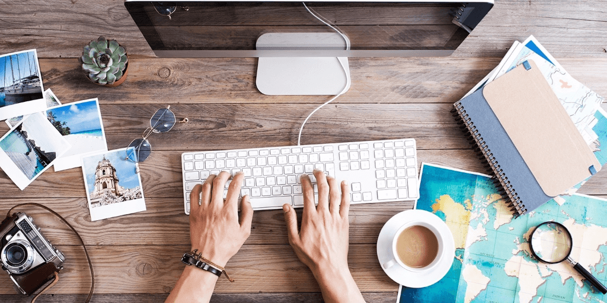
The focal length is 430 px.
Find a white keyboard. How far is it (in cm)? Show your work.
Location: (291, 162)
Endpoints: (183, 173), (416, 170)
Apparent span = sqrt((416 - 183)**2 + (173 - 170)**2) = 233 px
Physical span ~ 42.1 cm
Depth = focal length * physical span / apparent span = 430 * 42.1 / 233 = 77.7 cm
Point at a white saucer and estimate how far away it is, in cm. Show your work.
Location: (405, 273)
Endpoints: (393, 217), (436, 281)
Apparent span = sqrt((436 - 393)**2 + (281 - 217)**2) = 77 px
Physical span ~ 14.1 cm
Depth = focal length * physical span / apparent span = 430 * 14.1 / 77 = 78.7 cm
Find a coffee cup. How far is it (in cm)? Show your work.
Location: (416, 247)
Endpoints: (382, 266), (440, 234)
Apparent span = sqrt((440 - 382)**2 + (266 - 234)**2) = 66 px
Physical span ~ 11.7 cm
Depth = focal length * physical span / apparent span = 430 * 11.7 / 66 = 76.2 cm
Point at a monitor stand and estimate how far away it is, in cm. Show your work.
Location: (301, 67)
Endpoints: (257, 63), (348, 67)
Apparent span = sqrt((348 - 257)**2 + (67 - 63)**2) = 91 px
Physical span ~ 16.8 cm
Depth = focal length * physical span / apparent span = 430 * 16.8 / 91 = 79.4 cm
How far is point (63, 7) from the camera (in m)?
0.825
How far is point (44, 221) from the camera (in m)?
0.804
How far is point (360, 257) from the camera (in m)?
0.804
